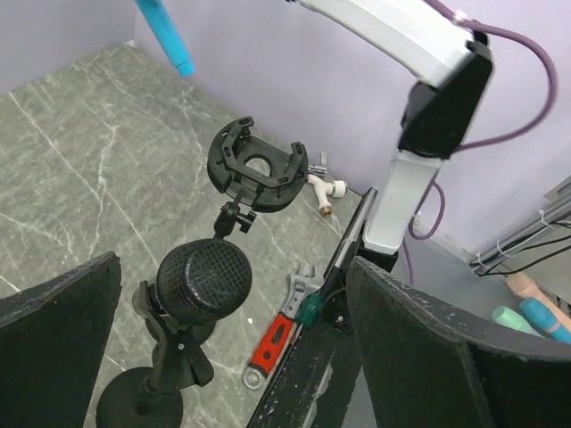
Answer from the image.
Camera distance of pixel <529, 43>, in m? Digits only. 0.651
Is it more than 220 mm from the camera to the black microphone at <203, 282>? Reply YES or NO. NO.
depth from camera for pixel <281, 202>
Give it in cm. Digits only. 39.5
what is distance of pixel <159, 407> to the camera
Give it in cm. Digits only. 48.8
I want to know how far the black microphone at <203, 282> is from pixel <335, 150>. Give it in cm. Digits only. 78.6
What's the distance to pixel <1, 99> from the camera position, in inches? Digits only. 26.9
